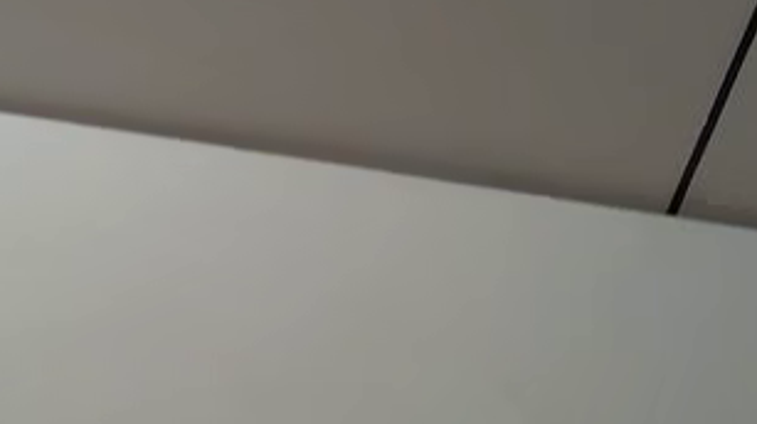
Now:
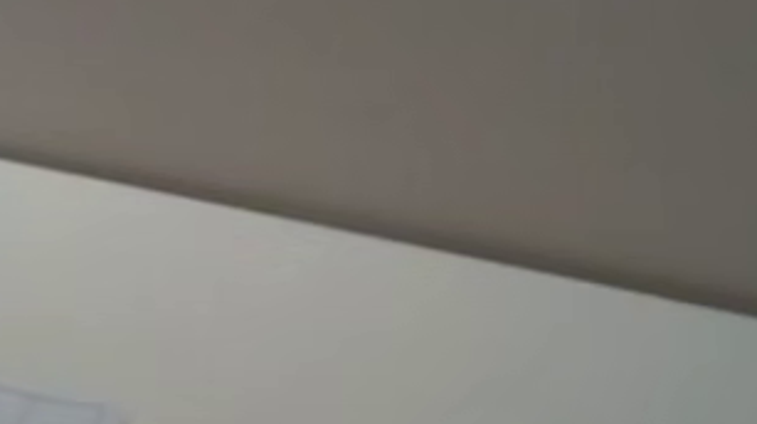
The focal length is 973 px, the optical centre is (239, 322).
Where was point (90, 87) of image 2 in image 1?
out of view
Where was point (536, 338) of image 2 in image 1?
[310, 215]
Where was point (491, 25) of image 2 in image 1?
out of view
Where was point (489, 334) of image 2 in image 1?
[268, 213]
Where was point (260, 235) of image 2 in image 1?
[56, 140]
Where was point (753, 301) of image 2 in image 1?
[505, 178]
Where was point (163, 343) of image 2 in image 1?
out of view
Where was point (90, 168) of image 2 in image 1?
out of view
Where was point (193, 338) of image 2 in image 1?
out of view
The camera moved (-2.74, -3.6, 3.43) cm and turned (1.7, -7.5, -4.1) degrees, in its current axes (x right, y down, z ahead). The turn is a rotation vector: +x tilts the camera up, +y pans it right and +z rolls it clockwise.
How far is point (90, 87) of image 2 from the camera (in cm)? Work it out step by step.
Match in image 1: out of view, so can't triangulate
Estimated depth ≈ 42.9 cm
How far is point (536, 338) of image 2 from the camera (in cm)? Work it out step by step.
Match in image 1: (310, 215)
Lens distortion: small
Without the rotation = (310, 215) rotated by (-1.7, 7.5, 4.1) degrees = (446, 252)
Disparity in x = 446 - 536 = -90 px
Pixels from centre = 446 - 239 = 207 px
Depth = (focal length * move right - pixels from centre * move ahead) / disparity = (973 * (-2.74) - 207 * 3.43) / (-90) = (-2666.02 - 710.01) / (-90) = -3376.03 / (-90) = 37.5 cm
